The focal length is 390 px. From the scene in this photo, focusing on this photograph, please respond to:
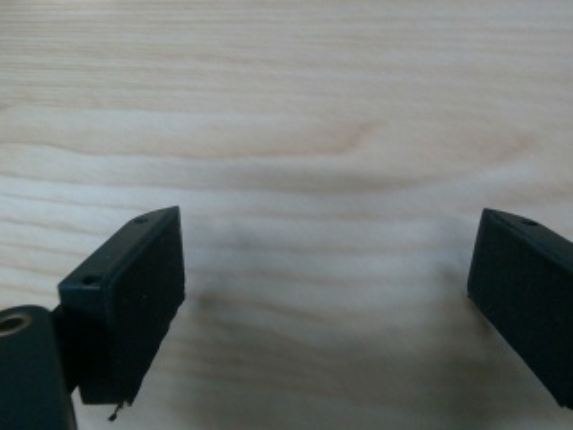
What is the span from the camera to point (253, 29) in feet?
0.511

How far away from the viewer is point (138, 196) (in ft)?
0.413

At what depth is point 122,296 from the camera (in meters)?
0.067

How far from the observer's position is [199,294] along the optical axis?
4.39 inches

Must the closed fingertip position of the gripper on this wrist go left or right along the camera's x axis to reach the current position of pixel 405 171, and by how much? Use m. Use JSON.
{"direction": "right", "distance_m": 0.029}

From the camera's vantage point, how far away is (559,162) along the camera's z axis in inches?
4.86

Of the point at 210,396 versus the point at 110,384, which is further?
the point at 210,396

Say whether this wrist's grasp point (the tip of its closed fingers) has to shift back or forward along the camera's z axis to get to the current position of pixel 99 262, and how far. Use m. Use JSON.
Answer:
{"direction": "back", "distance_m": 0.044}

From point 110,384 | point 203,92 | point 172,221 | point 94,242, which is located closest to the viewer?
point 110,384

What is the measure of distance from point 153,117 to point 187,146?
1.9 cm

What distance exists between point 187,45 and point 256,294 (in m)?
0.104

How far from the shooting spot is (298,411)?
3.84 inches

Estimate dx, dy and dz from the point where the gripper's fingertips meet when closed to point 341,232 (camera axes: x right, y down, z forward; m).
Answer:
(0.007, -0.001, 0.005)

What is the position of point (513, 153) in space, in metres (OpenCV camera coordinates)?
(0.074, -0.020, 0.126)

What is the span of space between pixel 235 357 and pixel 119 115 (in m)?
0.095

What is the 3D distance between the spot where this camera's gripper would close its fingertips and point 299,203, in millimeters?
15

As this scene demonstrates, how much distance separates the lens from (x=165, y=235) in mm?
85

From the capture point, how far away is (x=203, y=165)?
129mm

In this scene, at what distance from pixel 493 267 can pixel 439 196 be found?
41mm

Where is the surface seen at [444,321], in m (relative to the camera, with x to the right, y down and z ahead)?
(0.043, 0.029, 0.105)

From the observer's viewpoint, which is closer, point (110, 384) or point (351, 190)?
point (110, 384)

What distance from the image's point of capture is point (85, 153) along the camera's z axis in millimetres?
134

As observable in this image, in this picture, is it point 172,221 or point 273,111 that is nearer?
point 172,221

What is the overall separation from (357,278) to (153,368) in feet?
0.199

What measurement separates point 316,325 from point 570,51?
13.8cm

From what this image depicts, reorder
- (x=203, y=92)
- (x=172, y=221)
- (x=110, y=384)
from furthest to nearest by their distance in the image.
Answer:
(x=203, y=92) > (x=172, y=221) > (x=110, y=384)

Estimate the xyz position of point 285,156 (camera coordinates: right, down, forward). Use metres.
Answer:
(0.000, -0.019, 0.129)
